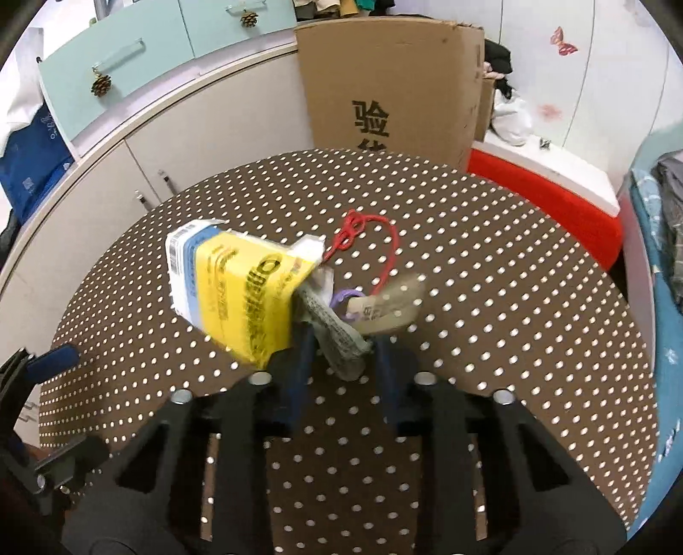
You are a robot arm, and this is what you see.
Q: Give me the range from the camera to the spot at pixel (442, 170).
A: about 8.1 in
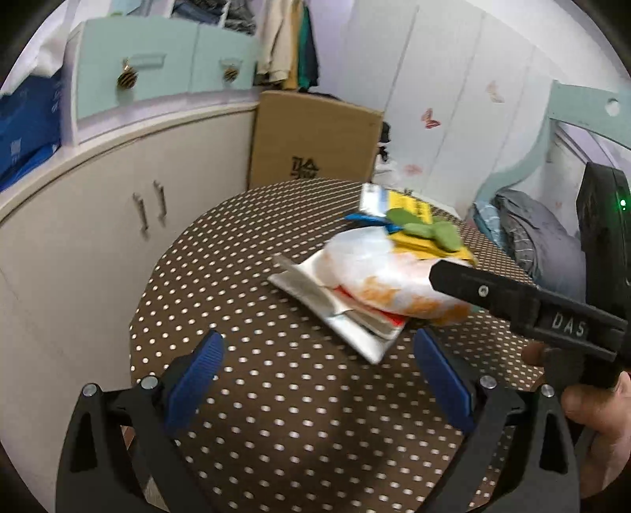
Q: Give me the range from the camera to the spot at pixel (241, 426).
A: about 4.5 in
